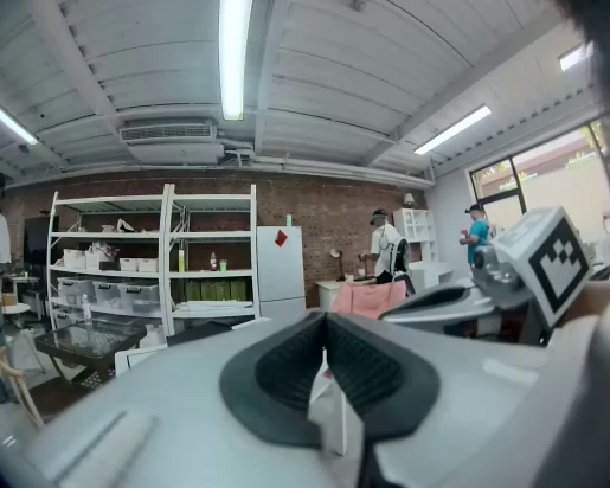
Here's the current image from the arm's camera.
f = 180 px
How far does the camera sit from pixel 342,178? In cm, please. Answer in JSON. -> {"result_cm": 316.1}
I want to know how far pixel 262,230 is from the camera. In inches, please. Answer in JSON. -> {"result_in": 81.3}
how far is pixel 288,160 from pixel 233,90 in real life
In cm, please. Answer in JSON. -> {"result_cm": 133.5}
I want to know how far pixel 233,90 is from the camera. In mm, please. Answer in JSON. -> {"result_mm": 1151}
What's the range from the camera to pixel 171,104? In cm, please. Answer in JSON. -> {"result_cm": 148.4}
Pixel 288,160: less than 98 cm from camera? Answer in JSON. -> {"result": false}
